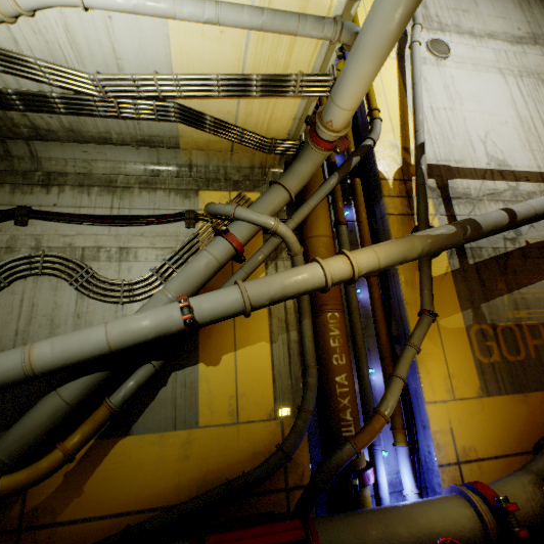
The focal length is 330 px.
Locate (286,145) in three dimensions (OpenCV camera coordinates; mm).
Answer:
(294, -2582, 6498)

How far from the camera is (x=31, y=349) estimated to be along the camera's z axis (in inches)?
174

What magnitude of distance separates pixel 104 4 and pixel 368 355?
714 cm

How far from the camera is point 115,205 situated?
20.8 feet

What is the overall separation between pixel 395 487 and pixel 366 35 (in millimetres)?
7542

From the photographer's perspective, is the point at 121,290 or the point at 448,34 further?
the point at 448,34

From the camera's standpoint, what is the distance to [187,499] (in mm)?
5355

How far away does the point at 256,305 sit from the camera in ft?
17.2

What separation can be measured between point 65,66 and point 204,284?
12.5ft

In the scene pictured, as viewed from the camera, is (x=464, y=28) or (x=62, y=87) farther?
(x=464, y=28)

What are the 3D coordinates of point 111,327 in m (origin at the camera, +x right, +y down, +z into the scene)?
(-2.27, 0.77, 4.66)

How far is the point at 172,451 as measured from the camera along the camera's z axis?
548 centimetres

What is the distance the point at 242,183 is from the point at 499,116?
806 centimetres

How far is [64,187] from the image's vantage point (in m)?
6.24

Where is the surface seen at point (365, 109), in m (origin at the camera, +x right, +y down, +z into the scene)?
(2.45, -4.28, 8.37)

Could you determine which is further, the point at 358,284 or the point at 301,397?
the point at 358,284

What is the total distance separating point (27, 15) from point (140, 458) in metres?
6.21

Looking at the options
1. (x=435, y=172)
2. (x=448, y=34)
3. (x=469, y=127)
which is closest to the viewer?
(x=435, y=172)

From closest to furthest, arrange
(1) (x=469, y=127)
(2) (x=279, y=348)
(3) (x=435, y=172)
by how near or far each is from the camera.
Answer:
(2) (x=279, y=348)
(3) (x=435, y=172)
(1) (x=469, y=127)

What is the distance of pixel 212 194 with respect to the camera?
683cm

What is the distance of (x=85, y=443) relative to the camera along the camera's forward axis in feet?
15.2

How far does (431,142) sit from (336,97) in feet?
16.0

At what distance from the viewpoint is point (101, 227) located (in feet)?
20.3
